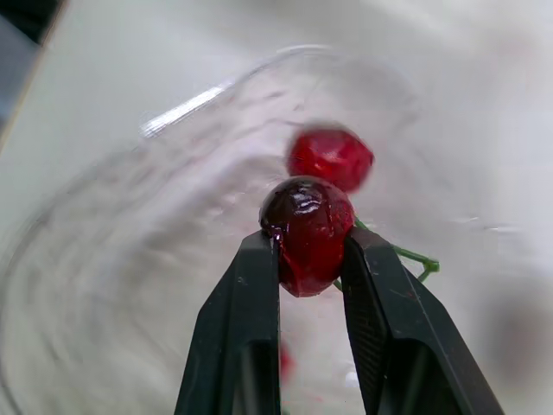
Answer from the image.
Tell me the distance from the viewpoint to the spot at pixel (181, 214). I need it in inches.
6.9 in
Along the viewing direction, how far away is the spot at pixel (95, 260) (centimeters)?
15.9 cm
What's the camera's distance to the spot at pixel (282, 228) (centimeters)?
8.6 cm
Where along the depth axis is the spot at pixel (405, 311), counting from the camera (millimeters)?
62 mm
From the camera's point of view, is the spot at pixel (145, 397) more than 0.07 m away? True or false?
True
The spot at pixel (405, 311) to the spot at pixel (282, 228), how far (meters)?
0.035 m
